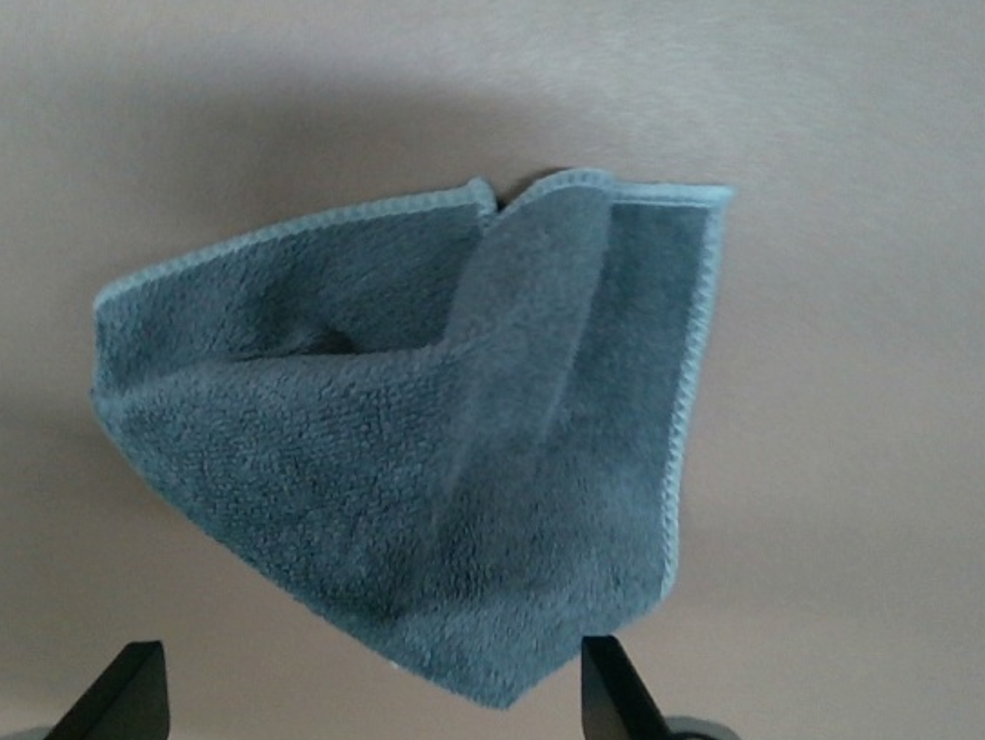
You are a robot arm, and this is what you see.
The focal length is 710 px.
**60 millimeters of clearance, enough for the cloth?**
No

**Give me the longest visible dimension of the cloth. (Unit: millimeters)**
176 millimeters

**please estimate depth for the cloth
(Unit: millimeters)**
176 millimeters

